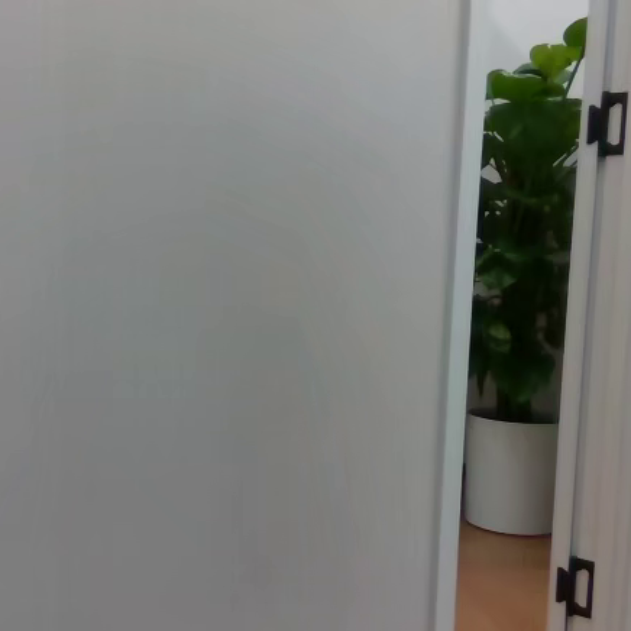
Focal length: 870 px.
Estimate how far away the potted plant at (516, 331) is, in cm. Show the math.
Physical size ≈ 143.0 cm
Edges: (503, 531), (537, 46)
Size in the image = sqrt((537 - 503)^2 + (531 - 46)^2) = 486 px
Depth = focal length * physical size / size in the image = 870 * 143.0 / 486 = 256.0 cm
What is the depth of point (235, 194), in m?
0.698
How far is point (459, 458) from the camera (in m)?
1.065
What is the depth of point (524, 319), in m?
2.618
